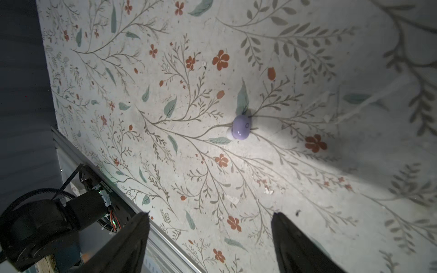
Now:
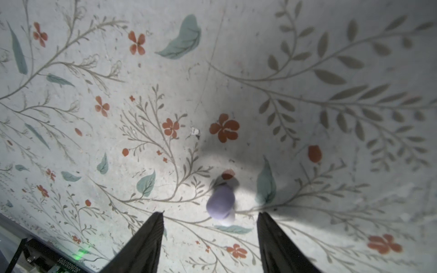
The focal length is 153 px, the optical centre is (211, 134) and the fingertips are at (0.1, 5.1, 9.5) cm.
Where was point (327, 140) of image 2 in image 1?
[278, 63]
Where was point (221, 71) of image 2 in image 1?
[222, 22]
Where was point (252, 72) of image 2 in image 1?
[238, 21]
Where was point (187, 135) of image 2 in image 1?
[199, 66]
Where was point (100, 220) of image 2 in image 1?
[135, 141]
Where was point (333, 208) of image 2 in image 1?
[283, 115]
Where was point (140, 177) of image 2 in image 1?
[167, 102]
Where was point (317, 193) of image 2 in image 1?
[273, 104]
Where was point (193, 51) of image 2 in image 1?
[208, 11]
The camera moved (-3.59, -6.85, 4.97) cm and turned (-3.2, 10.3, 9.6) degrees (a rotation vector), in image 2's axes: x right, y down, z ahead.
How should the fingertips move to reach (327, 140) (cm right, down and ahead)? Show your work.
Match in image 1: (278, 63)
Lens distortion: small
With the camera's turn undone = (278, 63) rotated by (3.2, -10.3, -9.6) degrees = (236, 49)
Disparity in x = 236 − 327 = -91 px
Pixels from centre = 236 − 211 = 25 px
Depth = (focal length × move right − pixels from centre × move ahead) / disparity = (153 × (-3.59) − 25 × 4.97) / (-91) = (-549.27 − 124.25) / (-91) = -673.52 / (-91) = 7.4 cm
Right of the camera = (x − centre x) × depth / focal length = (327 − 211) × 7.4 / 153 = 5.6 cm
Down from the camera = (y − centre y) × depth / focal length = (140 − 134) × 7.4 / 153 = 0.3 cm
Offset = (right, down, depth) − fingertips = (5.6, 0.3, 7.4) − (0.1, 5.1, 9.5) = (5.5, -4.8, -2.1) cm
Between the fingers? no
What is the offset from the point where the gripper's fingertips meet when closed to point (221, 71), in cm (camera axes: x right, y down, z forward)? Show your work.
Match in image 1: (222, 22)
Lens distortion: small, but non-square pixels can throw off triangulation
Depth ≈ 8.0 cm
Right of the camera ≈ 0.5 cm
Down from the camera ≈ -3.0 cm
Offset = (right, down, depth) − fingertips = (0.5, -3.0, 8.0) − (0.1, 5.1, 9.5) = (0.4, -8.1, -1.5) cm
Between the fingers? no
